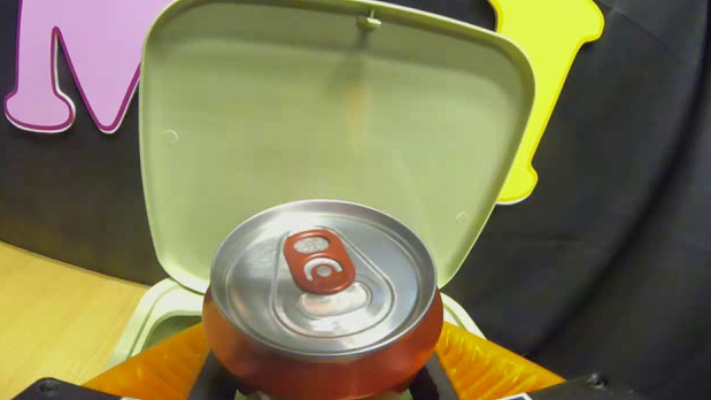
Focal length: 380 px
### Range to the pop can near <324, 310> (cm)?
8.9 centimetres

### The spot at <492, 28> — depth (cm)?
31.3 centimetres

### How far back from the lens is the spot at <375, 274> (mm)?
98 millimetres

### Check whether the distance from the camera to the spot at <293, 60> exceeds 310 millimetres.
No

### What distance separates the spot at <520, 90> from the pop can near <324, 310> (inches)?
5.9 inches

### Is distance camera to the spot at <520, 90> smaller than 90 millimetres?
No

